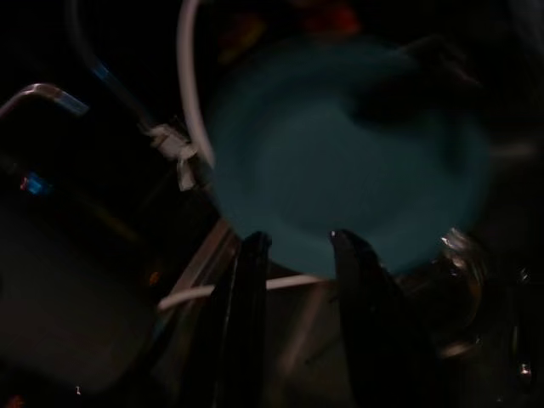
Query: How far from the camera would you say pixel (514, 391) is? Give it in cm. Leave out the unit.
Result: 31.7
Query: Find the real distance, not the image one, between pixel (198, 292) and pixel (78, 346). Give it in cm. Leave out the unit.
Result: 13.4
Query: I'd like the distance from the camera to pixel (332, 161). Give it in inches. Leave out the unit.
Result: 10.9
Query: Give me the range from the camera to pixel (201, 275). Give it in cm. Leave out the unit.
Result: 43.0
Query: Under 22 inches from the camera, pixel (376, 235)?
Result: yes
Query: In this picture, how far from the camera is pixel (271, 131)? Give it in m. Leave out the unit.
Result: 0.277
